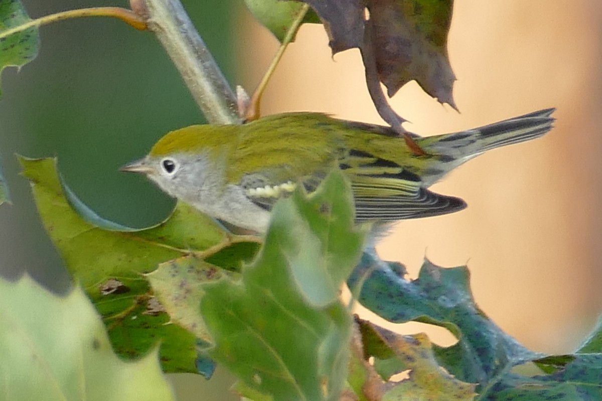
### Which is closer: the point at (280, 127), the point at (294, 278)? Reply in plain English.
I'd say the point at (294, 278).

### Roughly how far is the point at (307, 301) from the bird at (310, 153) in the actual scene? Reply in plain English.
I'd say 15.6 cm.

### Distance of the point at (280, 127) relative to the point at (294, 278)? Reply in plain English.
Straight line: 16.7 cm.

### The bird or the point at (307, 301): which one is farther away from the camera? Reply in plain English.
The bird.

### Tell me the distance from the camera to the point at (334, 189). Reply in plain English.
The point at (334, 189) sits about 19.3 cm away.

